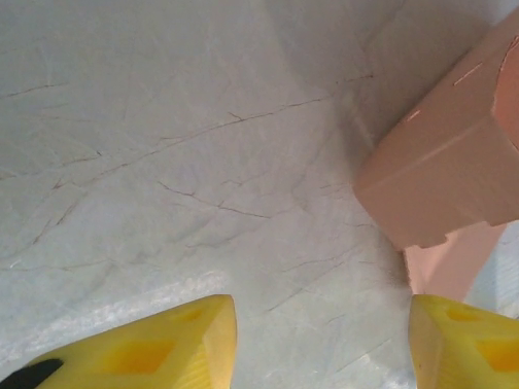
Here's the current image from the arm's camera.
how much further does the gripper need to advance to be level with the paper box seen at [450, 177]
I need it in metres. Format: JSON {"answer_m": 0.090}
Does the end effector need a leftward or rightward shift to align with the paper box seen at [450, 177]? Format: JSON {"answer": "right"}
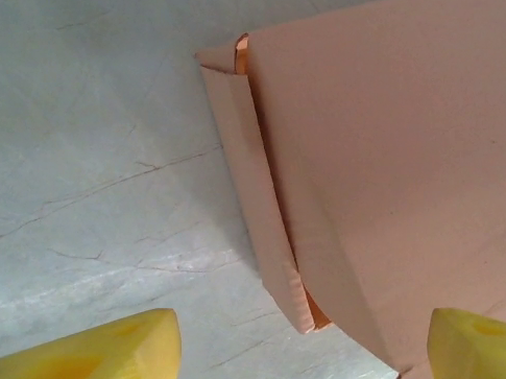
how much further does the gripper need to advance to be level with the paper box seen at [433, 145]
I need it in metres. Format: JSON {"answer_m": 0.050}
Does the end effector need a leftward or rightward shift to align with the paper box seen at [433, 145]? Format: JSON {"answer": "right"}
